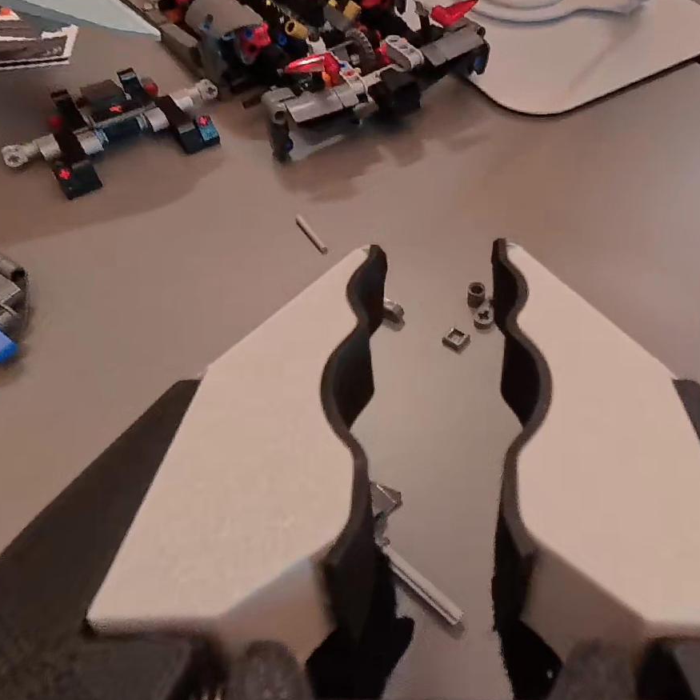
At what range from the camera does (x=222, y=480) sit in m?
0.08

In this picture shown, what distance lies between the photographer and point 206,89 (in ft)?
1.12

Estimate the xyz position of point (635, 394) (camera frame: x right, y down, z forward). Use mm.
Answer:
(41, 6, 87)

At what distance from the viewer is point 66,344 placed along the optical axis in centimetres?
26.4

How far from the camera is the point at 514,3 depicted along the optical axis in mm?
369

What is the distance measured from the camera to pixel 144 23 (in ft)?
0.91

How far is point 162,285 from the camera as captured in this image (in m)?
0.28

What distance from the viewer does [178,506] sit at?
0.257 ft

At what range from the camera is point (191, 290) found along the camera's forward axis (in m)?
0.27

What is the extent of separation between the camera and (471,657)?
0.18 metres
